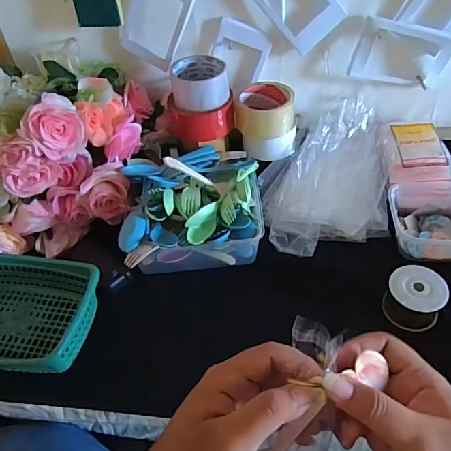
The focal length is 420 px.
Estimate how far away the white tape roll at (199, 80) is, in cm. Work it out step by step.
Endpoints: (170, 83), (228, 83)
Real span ≈ 9.0 cm
Span in the image = 228 − 170 = 58 px
Depth = focal length × real span / span in the image = 420 × 9.0 / 58 = 65.2 cm
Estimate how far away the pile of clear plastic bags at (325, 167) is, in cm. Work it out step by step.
Endpoints: (343, 98), (343, 241)
Real span ≈ 22.6 cm
Span in the image = 241 − 98 = 143 px
Depth = focal length × real span / span in the image = 420 × 22.6 / 143 = 66.4 cm
